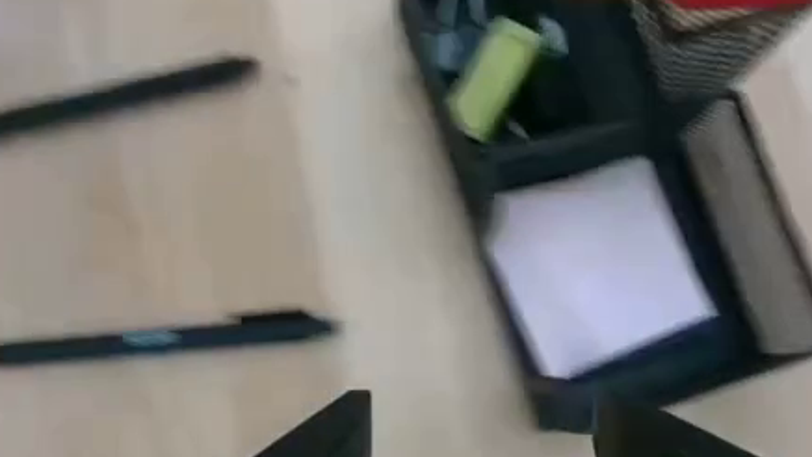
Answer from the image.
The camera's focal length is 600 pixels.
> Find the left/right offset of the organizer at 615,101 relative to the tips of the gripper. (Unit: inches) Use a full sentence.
The side offset from the fingertips to the organizer at 615,101 works out to 2.5 inches to the right.
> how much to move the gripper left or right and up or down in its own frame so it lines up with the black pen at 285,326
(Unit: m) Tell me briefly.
It's 0.066 metres to the left and 0.035 metres down.
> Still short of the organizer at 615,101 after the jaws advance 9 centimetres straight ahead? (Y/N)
Y.
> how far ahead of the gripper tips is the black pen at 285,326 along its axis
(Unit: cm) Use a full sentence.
The approach-axis offset between the TCP and the black pen at 285,326 is 12.9 centimetres.
